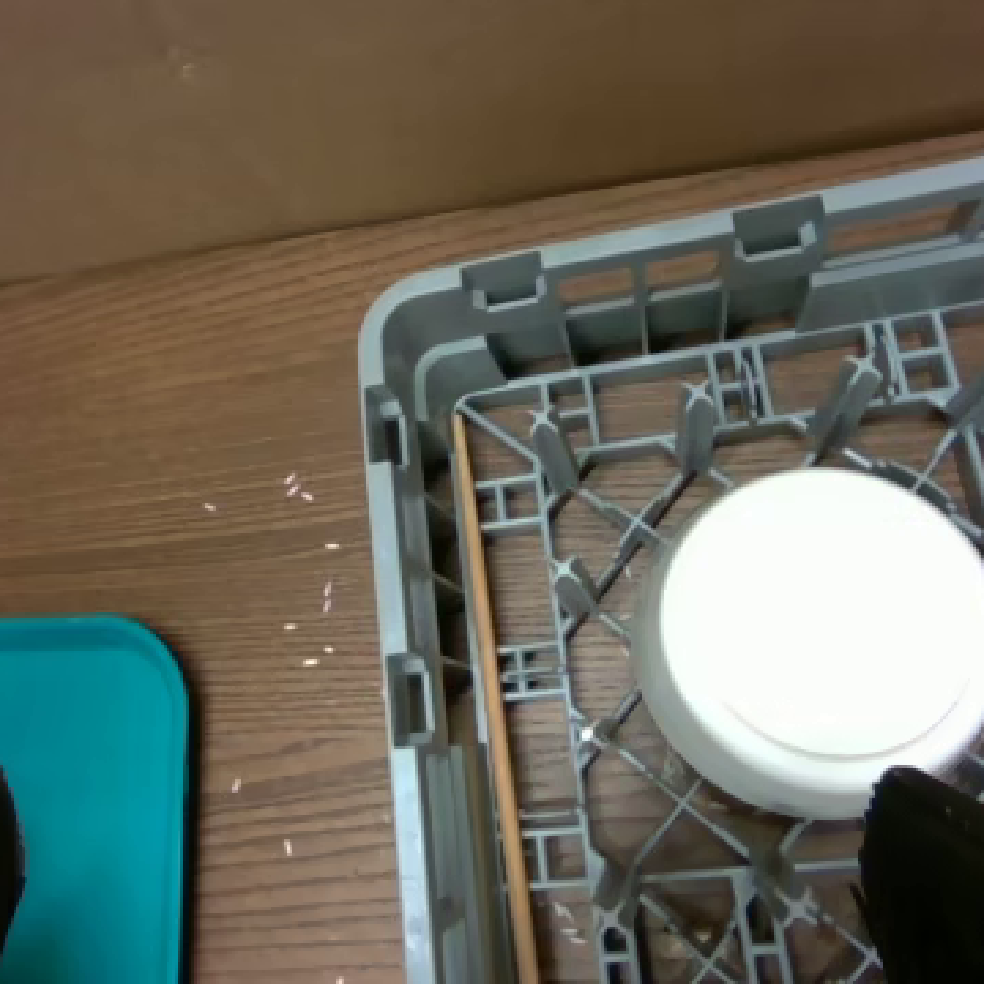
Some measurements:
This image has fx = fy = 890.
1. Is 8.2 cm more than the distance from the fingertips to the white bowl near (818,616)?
nope
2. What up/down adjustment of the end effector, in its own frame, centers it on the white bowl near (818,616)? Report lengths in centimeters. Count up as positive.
-7
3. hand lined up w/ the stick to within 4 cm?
nope
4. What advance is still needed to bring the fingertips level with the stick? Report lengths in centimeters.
29
